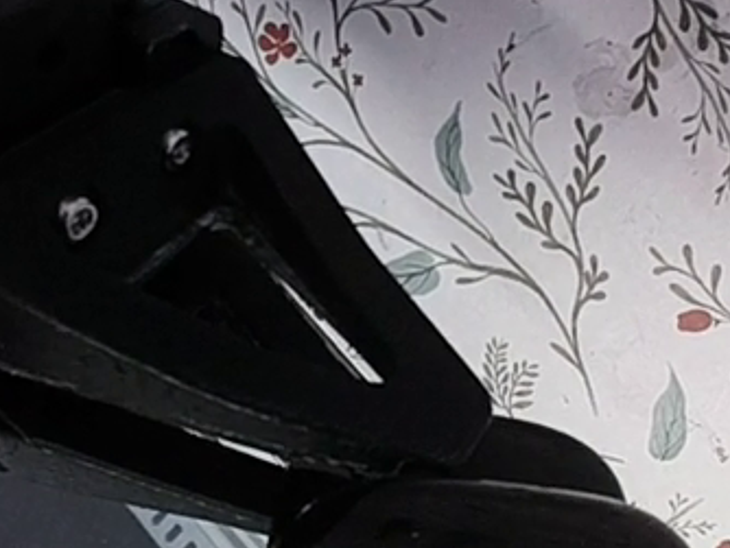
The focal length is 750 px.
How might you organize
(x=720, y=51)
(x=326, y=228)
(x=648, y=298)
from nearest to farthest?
1. (x=326, y=228)
2. (x=720, y=51)
3. (x=648, y=298)

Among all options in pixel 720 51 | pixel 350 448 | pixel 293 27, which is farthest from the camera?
pixel 293 27

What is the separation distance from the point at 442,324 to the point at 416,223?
3.4 cm

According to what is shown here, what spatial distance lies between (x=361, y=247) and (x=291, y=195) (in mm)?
14

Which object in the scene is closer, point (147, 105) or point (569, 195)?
point (147, 105)

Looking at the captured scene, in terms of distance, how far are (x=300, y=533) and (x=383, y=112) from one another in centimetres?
17.5

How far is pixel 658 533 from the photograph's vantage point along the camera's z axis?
8.1 cm

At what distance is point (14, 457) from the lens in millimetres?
123

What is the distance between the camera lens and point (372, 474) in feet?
0.31

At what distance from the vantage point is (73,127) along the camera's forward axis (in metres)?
0.10

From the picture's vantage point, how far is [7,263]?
0.09m

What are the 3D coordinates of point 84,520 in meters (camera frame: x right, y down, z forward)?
(-0.159, 0.141, 0.388)

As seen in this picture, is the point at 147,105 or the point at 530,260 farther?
the point at 530,260

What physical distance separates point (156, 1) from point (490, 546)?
103 mm

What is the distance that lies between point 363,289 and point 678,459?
155mm

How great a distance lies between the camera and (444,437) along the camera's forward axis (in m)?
0.10

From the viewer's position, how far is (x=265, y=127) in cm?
12.0

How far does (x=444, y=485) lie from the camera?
84 mm

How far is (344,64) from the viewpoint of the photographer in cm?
24.3

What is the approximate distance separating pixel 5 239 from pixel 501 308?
6.73 inches

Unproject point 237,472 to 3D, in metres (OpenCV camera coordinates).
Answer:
(-0.021, 0.032, 0.116)

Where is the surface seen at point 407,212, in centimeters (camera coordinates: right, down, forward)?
(1.4, -2.0, 24.4)

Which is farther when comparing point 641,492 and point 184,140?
point 641,492
